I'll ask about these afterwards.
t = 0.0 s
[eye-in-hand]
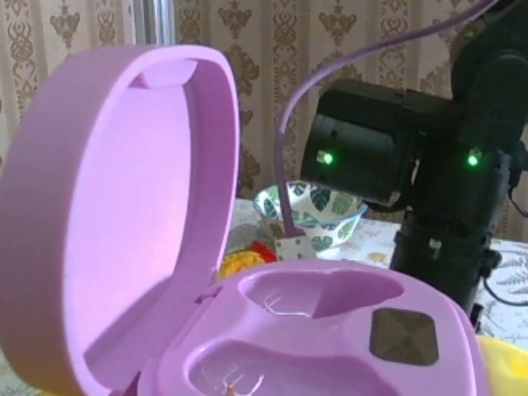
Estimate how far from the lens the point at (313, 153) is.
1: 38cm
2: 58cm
1
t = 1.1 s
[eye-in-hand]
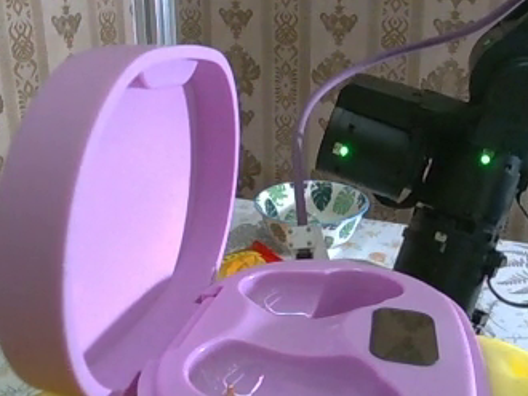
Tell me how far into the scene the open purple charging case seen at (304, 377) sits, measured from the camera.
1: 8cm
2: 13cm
1
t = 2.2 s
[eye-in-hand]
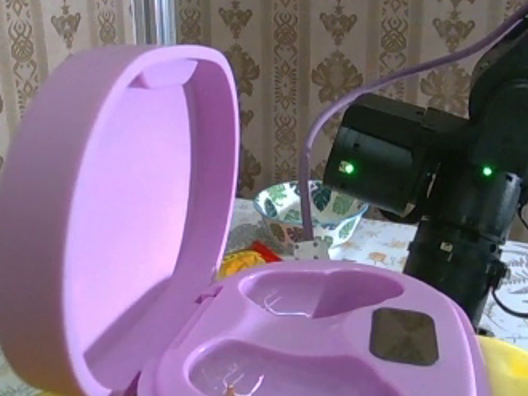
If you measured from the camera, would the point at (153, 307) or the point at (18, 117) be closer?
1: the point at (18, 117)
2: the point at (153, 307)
2
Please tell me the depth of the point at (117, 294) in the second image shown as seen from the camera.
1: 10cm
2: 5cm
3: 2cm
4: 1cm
1
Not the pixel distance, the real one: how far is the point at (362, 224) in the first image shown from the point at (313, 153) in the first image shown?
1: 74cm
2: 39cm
2
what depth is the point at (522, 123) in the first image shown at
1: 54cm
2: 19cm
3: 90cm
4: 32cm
4
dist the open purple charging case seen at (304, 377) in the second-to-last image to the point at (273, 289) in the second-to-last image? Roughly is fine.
3cm
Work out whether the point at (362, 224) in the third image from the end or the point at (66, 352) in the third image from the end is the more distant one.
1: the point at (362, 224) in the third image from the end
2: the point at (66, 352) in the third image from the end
1
